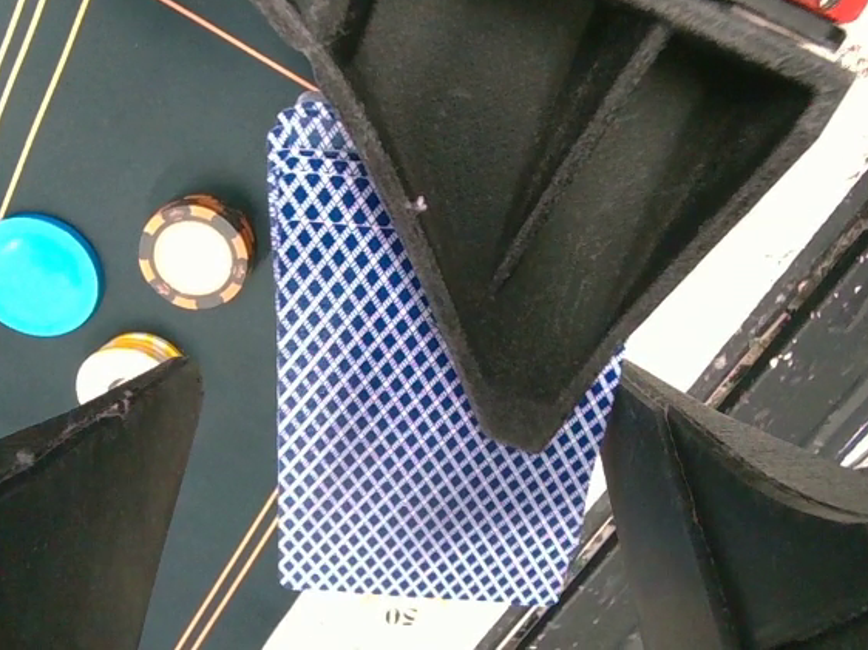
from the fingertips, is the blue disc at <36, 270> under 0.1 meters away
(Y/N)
N
